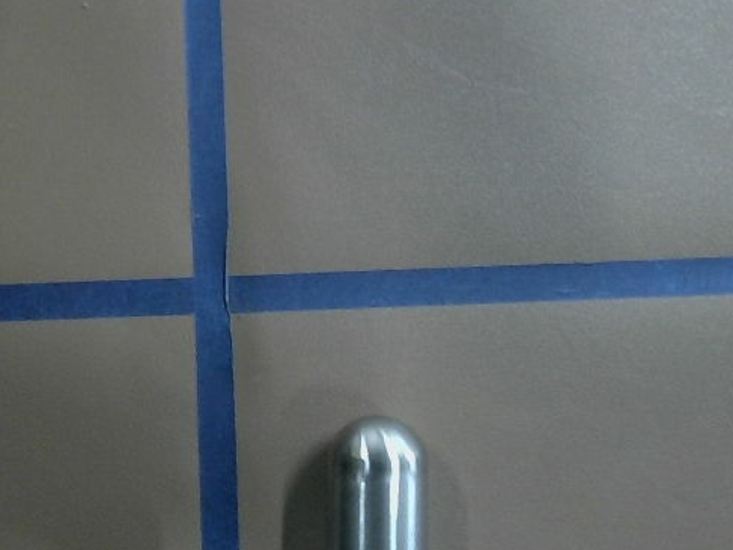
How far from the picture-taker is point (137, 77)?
0.185 meters

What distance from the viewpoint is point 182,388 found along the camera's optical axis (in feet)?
0.588

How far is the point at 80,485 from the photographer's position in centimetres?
17.6

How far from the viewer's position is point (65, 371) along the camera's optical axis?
17.8 centimetres

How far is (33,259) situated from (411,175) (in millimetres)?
102

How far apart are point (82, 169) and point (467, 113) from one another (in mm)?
103

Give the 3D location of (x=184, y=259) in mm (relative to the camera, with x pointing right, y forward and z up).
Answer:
(-48, 182, 4)

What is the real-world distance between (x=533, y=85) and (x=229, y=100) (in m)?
0.080

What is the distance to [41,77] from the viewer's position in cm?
18.4

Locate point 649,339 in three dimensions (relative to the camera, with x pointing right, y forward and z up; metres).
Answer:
(0.073, 0.186, -0.017)

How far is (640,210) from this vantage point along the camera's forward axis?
0.189m

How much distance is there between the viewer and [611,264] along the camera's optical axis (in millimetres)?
188

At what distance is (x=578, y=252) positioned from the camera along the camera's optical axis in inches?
7.37

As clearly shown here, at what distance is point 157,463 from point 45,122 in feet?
0.310

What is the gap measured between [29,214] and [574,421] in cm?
15.3

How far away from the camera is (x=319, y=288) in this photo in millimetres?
183

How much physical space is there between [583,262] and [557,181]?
2.2 centimetres

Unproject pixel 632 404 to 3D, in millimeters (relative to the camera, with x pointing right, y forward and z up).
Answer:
(69, 185, -34)
